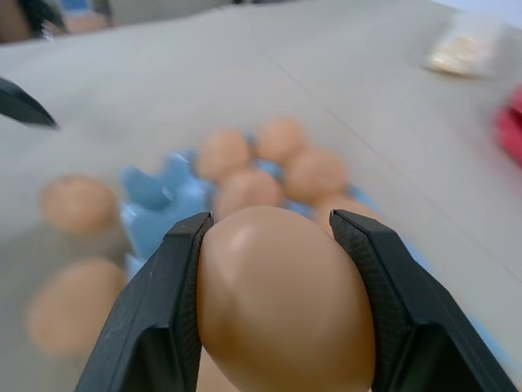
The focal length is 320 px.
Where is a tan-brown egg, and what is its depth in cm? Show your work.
Pixel: (78, 204)
Endpoints: (79, 175), (79, 233)
Span in pixels = 233 − 175 = 58 px
Physical span ≈ 3.9 cm
Depth = focal length × physical span ÷ span in pixels = 320 × 3.9 ÷ 58 = 21.5 cm
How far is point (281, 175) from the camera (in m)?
0.23
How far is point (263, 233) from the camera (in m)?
0.08
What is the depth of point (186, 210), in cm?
20.9
